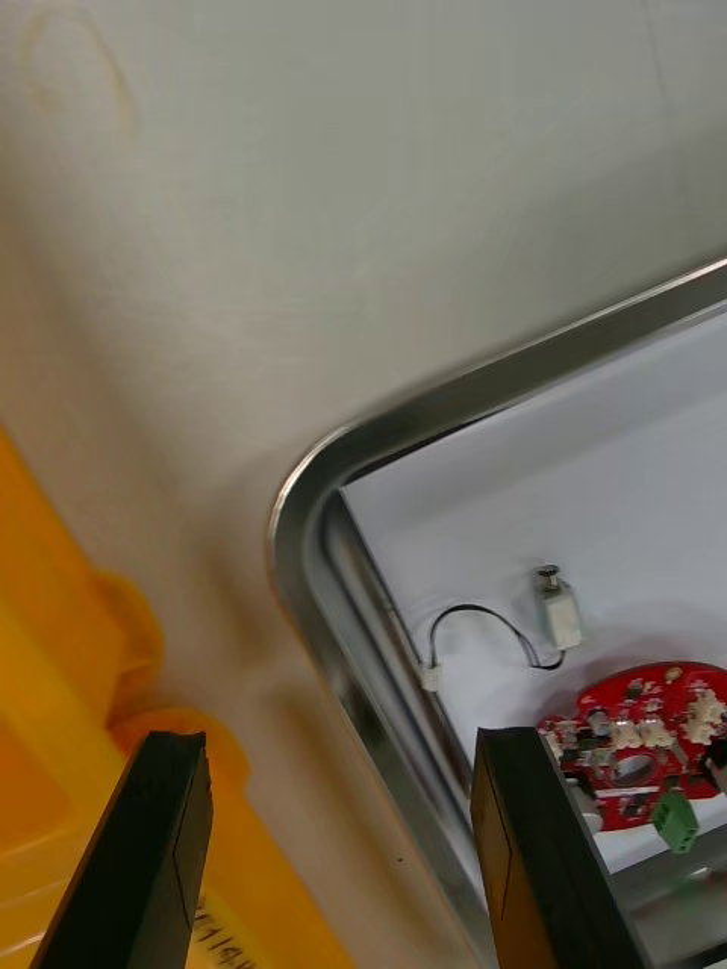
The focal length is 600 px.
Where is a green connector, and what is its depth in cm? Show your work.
Pixel: (674, 819)
Edges: (659, 834), (693, 811)
Span in pixels = √((693 − 659)² + (834 − 811)²) = 41 px
Physical span ≈ 1.6 cm
Distance from the camera = focal length × physical span / span in pixels = 600 × 1.6 / 41 = 23.4 cm
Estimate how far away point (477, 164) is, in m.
0.164
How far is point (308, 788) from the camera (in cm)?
22.5
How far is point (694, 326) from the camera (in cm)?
18.1
